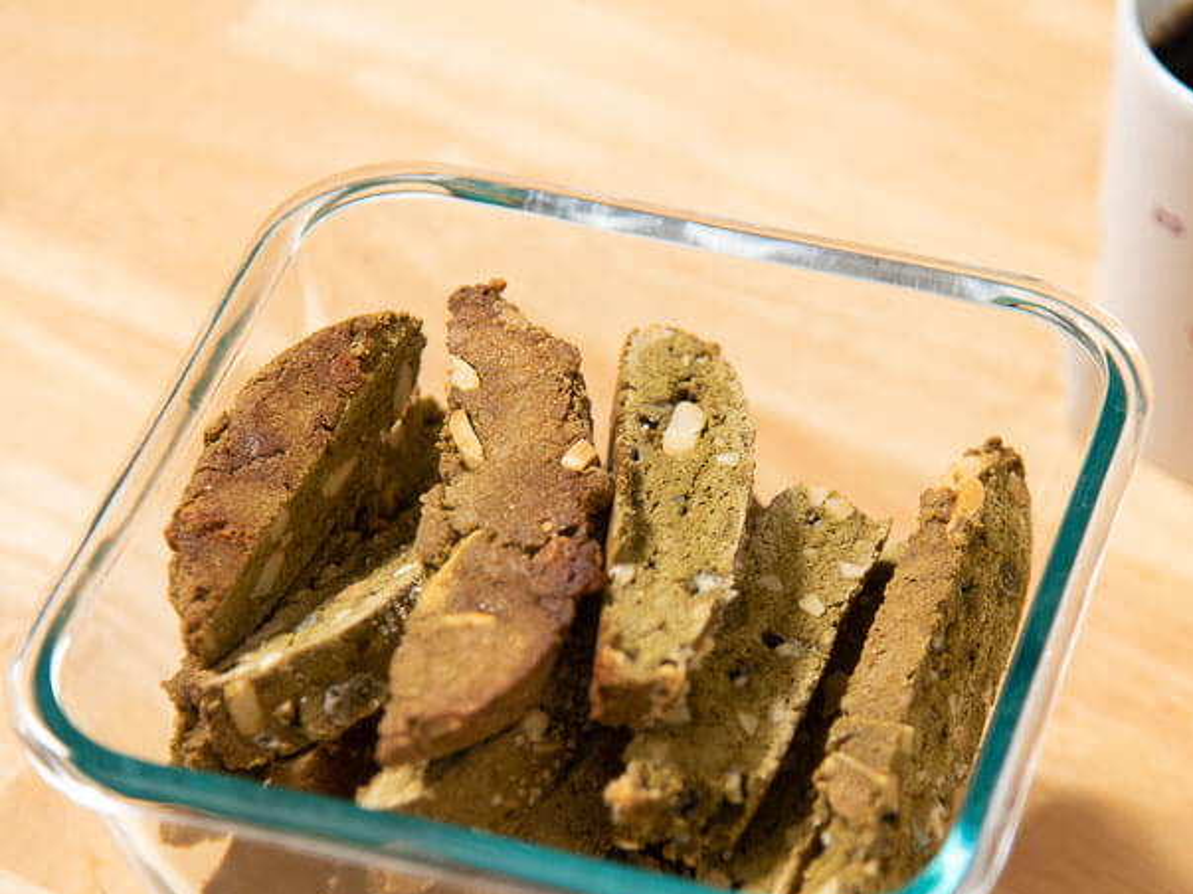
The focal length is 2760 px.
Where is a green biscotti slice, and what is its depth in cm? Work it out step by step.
Location: (497, 535)
Opposite edges: (461, 748), (533, 325)
Size in pixels = sqrt((533 - 461)**2 + (748 - 325)**2) = 429 px
True size ~ 7.0 cm
Depth = focal length * true size / size in pixels = 2760 * 7.0 / 429 = 45.0 cm
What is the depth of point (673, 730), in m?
0.439
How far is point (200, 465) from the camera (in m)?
0.468
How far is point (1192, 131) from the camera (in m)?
0.531
